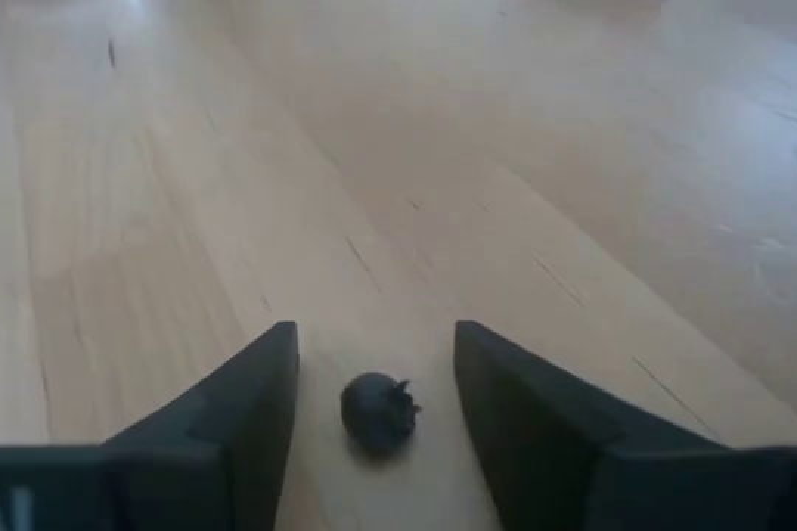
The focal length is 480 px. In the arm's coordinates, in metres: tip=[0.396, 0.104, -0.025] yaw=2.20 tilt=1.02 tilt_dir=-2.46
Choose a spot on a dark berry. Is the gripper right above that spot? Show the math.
Dark berry: at (378, 410)
Going straight down, the gripper lands at: (388, 348)
Gap right in the picture ≈ -0.002 m
Gap up in the picture ≈ -0.017 m
Picture right, in the arm's axes = (cos(yaw), sin(yaw)) = (cos(2.20), sin(2.20)) = (-0.589, 0.808)
Picture up, in the arm's axes = (-sin(yaw), cos(yaw)) = (-0.808, -0.589)
Move = gap right * picture right + gap up * picture up = -0.002 * (-0.589, 0.808) + (-0.017) * (-0.808, -0.589) = (0.015, 0.008) m
New position = tip + move = (0.396, 0.104) + (0.015, 0.008) = (0.411, 0.112) m
Distance to move = sqrt(0.015^2 + 0.008^2) = 0.017 m
Lined up (within 0.02 m)? 0.017 < 0.02, so yes
